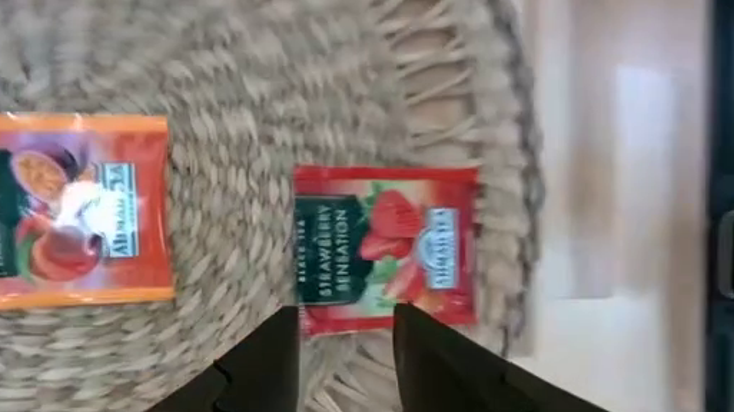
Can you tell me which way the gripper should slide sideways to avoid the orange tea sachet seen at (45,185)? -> right
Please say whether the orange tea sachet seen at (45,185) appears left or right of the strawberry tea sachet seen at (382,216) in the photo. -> left
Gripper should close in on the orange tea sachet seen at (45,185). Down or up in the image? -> up
